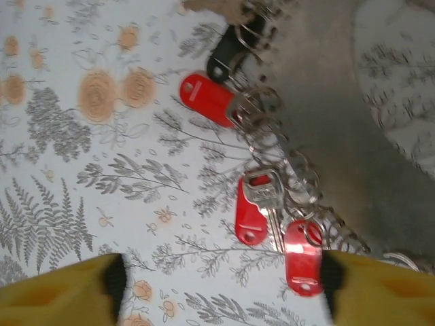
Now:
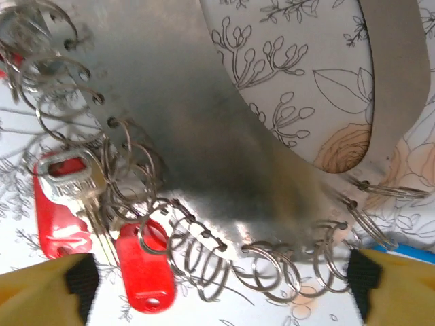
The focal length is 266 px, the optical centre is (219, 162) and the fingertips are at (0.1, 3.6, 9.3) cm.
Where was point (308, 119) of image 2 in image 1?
out of view
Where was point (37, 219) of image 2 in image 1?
[236, 213]
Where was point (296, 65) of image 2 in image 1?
[432, 115]
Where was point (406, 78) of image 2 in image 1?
out of view
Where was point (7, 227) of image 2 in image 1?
[216, 217]
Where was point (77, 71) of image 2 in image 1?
[274, 123]
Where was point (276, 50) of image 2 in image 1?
[415, 105]
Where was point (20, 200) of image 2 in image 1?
[227, 200]
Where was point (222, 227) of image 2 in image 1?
[367, 233]
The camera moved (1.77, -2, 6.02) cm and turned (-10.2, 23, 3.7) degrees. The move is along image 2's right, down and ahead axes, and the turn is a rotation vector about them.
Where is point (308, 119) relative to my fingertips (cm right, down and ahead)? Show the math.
Same point in image 1: out of view, so can't triangulate
Depth ≈ 10.3 cm
Right of the camera = (x - centre x) × depth / focal length = (308 - 219) × 10.3 / 266 = 3.4 cm
Down from the camera = (y - centre y) × depth / focal length = (119 - 162) × 10.3 / 266 = -1.7 cm
Offset = (right, down, depth) - fingertips = (3.4, -1.7, 10.3) - (0.1, 3.6, 9.3) = (3.3, -5.3, 1.0) cm
Between the fingers? no
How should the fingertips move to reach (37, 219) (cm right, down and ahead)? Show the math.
Same point in image 1: (236, 213)
Lens distortion: small
Without the rotation = (236, 213) rotated by (10.2, -23, -3.7) degrees = (128, 168)
Disparity in x = 128 - 37 = 91 px
Pixels from centre = 128 - 219 = -91 px
Depth = (focal length × move right - pixels from centre × move ahead) / disparity = (266 × 1.77 - (-91) × 6.02) / 91 = (470.82 - (-547.82)) / 91 = 1018.64 / 91 = 11.2 cm
Right of the camera = (x - centre x) × depth / focal length = (37 - 219) × 11.2 / 266 = -7.7 cm
Down from the camera = (y - centre y) × depth / focal length = (219 - 162) × 11.2 / 266 = 2.4 cm
Offset = (right, down, depth) - fingertips = (-7.7, 2.4, 11.2) - (0.1, 3.6, 9.3) = (-7.8, -1.2, 1.9) cm
Between the fingers? no
